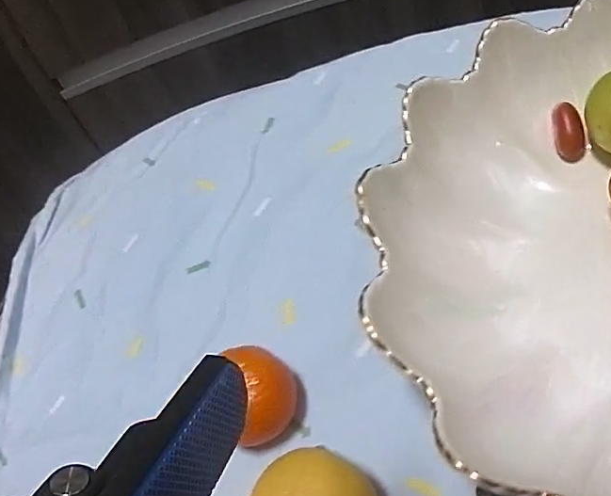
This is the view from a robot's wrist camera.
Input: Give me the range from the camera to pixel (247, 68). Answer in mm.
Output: Roughly 700 millimetres from the viewpoint.
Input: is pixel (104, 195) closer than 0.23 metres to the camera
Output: no
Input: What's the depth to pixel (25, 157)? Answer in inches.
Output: Maybe 31.5 inches.
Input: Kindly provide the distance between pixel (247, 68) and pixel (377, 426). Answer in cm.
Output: Close to 54.9 centimetres.
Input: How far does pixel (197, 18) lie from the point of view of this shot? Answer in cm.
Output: That's 64.5 centimetres.
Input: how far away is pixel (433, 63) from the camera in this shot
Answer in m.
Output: Somewhere near 0.381 metres.
